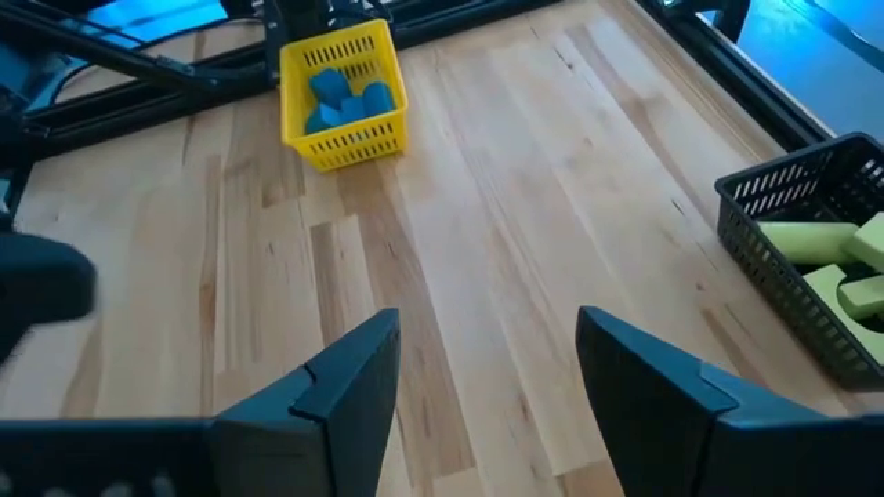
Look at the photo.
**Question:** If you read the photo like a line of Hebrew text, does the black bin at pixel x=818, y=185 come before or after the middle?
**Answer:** before

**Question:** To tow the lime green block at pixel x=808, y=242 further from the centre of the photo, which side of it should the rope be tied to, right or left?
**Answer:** right

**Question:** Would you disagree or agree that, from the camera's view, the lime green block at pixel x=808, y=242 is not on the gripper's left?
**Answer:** agree

